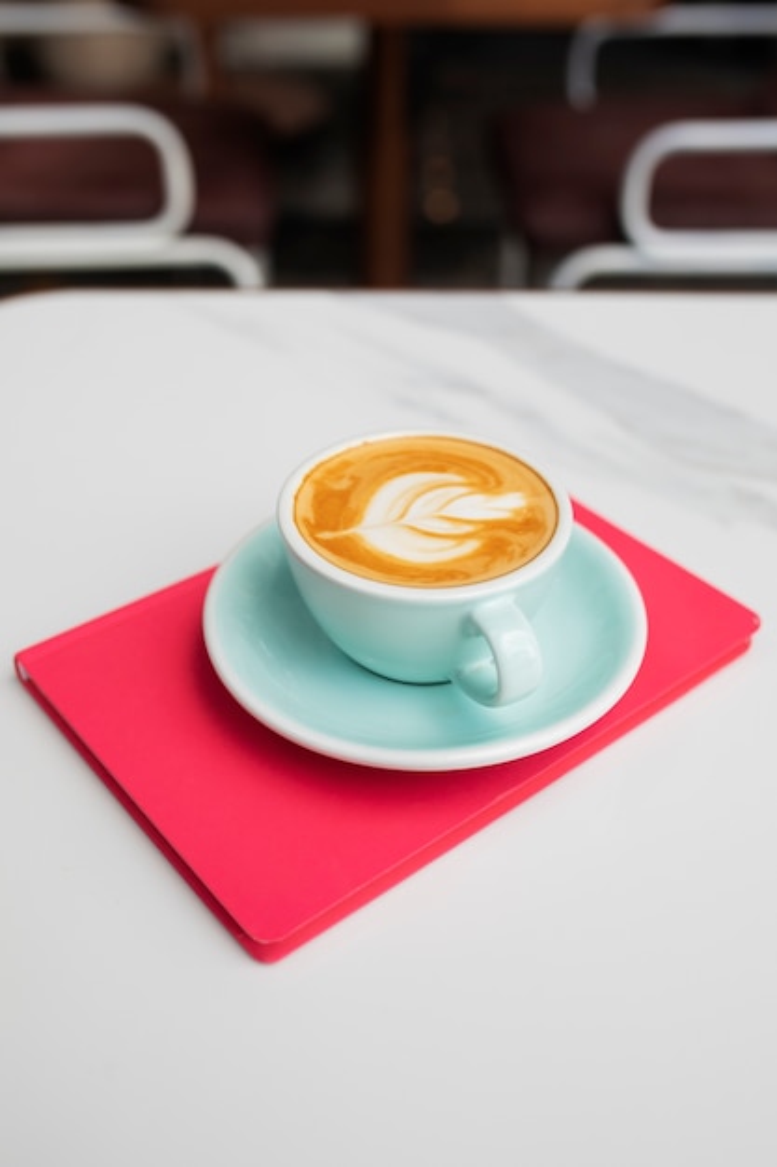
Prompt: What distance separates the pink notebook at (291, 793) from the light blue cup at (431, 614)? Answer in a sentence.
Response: I'd say 0.071 m.

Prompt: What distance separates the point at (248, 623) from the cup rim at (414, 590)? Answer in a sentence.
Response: I'd say 0.076 m.

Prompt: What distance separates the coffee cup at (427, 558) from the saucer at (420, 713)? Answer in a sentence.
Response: I'd say 0.050 m.

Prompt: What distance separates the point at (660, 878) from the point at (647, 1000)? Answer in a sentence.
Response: I'd say 0.044 m.

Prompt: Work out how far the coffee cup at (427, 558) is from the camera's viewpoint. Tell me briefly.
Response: 0.587 m.

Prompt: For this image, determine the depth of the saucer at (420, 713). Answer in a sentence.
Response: Its depth is about 0.579 m.

